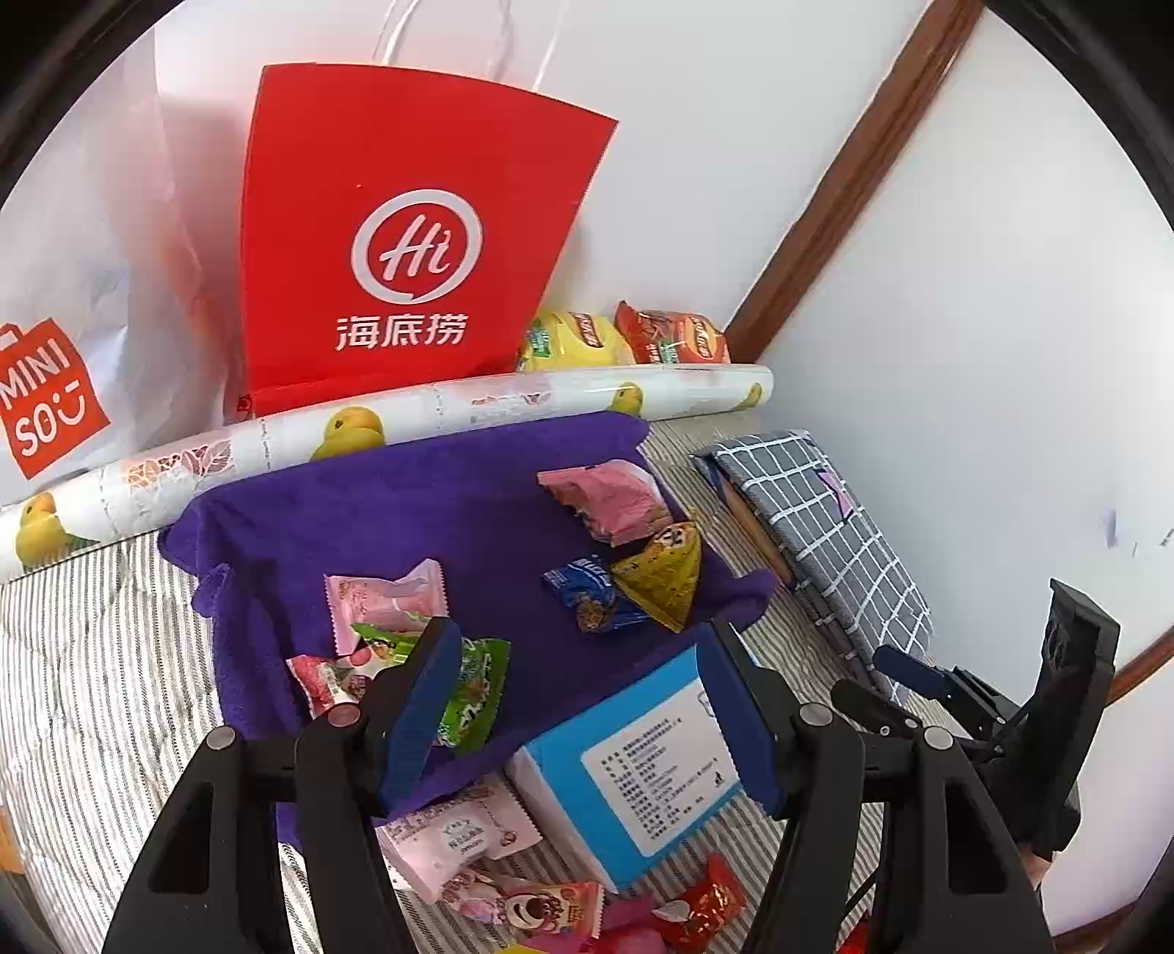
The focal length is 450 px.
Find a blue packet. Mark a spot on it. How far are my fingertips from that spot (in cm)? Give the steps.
Where the fingertips would meet: at (579, 628), depth ≈ 13.1 cm
Blue packet: at (585, 588), depth ≈ 29.7 cm
Ahead = object depth - fingertip depth = 29.7 - 13.1 = 16.6 cm
Right of the fingertips ≈ 0.4 cm
Down from the fingertips ≈ 1.7 cm
Total distance = √(ahead² + right² + down²) = √(16.6² + 0.4² + 1.7²) = 16.7 cm
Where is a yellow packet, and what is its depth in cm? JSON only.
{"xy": [658, 577], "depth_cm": 30.0}
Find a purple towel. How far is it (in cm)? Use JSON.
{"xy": [462, 501], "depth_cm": 31.5}
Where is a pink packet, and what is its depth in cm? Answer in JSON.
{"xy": [401, 604], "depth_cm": 22.5}
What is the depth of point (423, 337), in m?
0.30
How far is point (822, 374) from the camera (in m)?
0.62
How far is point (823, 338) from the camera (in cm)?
60.0
